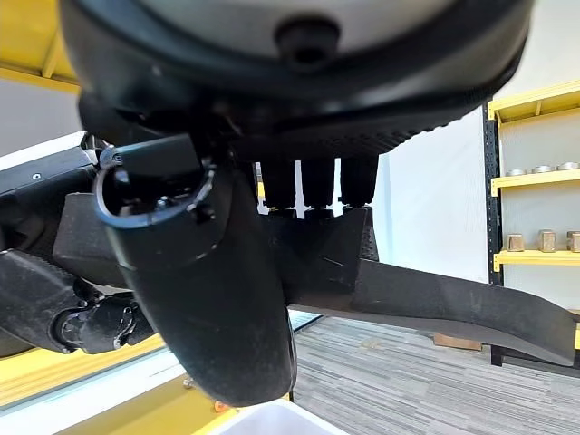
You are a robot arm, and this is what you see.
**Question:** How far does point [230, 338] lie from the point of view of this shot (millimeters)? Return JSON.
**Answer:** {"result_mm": 71}

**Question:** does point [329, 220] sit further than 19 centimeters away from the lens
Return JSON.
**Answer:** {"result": false}

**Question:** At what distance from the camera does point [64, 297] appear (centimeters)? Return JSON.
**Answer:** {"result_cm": 15.8}

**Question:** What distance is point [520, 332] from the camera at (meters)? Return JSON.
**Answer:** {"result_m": 0.098}

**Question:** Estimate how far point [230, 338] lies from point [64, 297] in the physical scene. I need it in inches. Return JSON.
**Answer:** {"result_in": 5.7}

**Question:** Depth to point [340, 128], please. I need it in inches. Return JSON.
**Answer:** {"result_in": 2.3}

